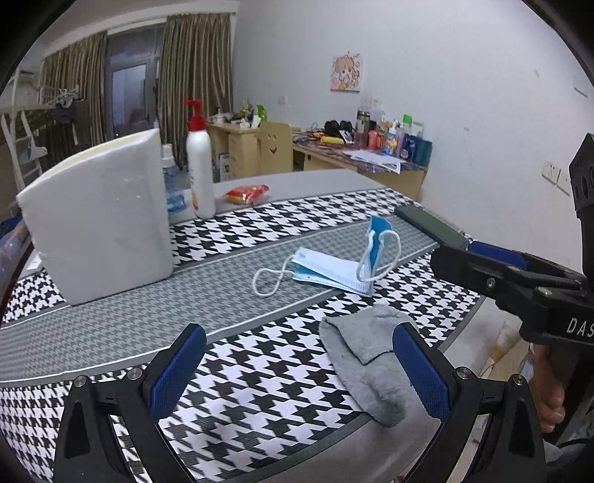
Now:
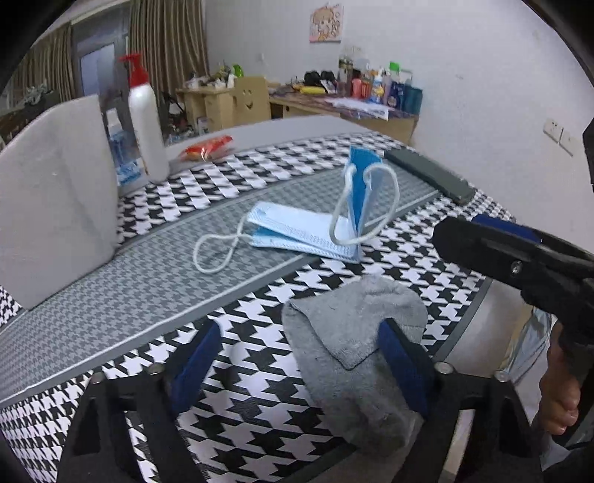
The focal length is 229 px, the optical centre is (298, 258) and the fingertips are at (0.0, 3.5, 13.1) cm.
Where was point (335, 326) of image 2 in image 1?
[356, 335]
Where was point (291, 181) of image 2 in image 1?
[320, 231]
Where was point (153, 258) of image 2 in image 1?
[212, 280]
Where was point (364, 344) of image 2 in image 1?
[375, 347]
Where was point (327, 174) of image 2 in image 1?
[348, 227]
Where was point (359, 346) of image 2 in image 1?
[372, 348]
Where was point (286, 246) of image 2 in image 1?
[319, 281]
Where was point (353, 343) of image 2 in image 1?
[368, 346]
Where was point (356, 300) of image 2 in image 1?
[369, 319]
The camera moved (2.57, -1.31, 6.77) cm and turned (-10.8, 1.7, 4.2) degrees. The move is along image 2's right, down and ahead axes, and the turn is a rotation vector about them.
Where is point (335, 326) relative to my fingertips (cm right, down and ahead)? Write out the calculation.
Same point in image 1: (356, 335)
Lens distortion: too large to triangulate
Depth ≈ 12.9 cm
Right of the camera ≈ 2.2 cm
Down from the camera ≈ 4.0 cm
From the fingertips = (right, down, depth) - fingertips = (2.2, 4.0, 12.9) - (0.0, 3.5, 13.1) = (2.2, 0.5, -0.2) cm
Would the fingertips close on that exact spot? maybe
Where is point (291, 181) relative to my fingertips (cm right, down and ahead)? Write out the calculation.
Same point in image 1: (320, 231)
Lens distortion: small
With the camera's turn undone = (320, 231) rotated by (10.8, -1.7, -4.2) degrees = (310, 184)
Shift in x = 310 - 291 = 19 px
Pixels from centre = 310 - 298 = 12 px
Depth = (focal length × move right - pixels from centre × move ahead) / shift = (229 × 2.57 - 12 × 6.77) / 19 = (588.53 - 81.24) / 19 = 507.29 / 19 = 26.7 cm
Right of the camera ≈ -0.9 cm
Down from the camera ≈ -9.4 cm
From the fingertips = (right, down, depth) - fingertips = (-0.9, -9.4, 26.7) - (0.0, 3.5, 13.1) = (-0.9, -12.9, 13.6) cm
Would the fingertips close on that exact spot? no
